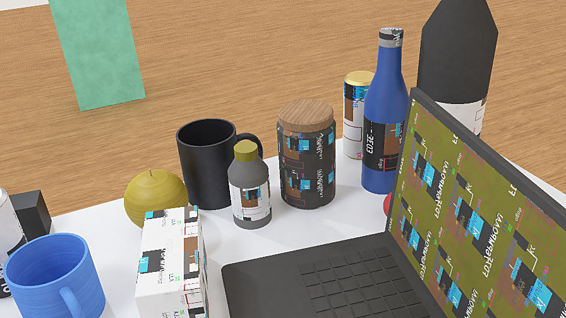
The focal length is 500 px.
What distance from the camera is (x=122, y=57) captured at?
244.0cm

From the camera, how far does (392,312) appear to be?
521 millimetres

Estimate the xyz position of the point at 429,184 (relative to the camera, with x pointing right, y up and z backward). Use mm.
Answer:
(151, -26, -514)

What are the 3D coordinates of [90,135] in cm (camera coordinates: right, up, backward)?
(-87.4, 10.8, -226.7)

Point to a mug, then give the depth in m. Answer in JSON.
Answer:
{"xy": [209, 160], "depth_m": 0.664}

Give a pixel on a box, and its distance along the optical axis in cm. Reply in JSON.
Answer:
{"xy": [172, 265], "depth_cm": 50.0}

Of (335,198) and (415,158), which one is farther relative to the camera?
(335,198)

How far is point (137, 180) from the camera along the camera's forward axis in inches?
25.45

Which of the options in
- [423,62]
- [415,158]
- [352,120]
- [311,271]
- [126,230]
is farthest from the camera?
[352,120]

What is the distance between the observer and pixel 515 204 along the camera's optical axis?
1.276 ft

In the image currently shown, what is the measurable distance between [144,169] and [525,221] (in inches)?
69.93

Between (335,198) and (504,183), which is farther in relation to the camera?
(335,198)

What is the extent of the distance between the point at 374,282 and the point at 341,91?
6.715 feet

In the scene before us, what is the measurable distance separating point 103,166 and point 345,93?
152.7 centimetres

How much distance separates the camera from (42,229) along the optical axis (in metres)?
0.664

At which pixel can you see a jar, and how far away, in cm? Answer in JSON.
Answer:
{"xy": [307, 153], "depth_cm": 64.1}

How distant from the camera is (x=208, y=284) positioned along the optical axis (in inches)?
23.04

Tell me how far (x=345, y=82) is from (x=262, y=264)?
30.9cm

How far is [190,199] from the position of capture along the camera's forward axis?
715 mm

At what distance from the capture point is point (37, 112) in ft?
8.215

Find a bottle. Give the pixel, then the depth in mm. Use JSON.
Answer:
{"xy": [249, 187], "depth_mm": 631}
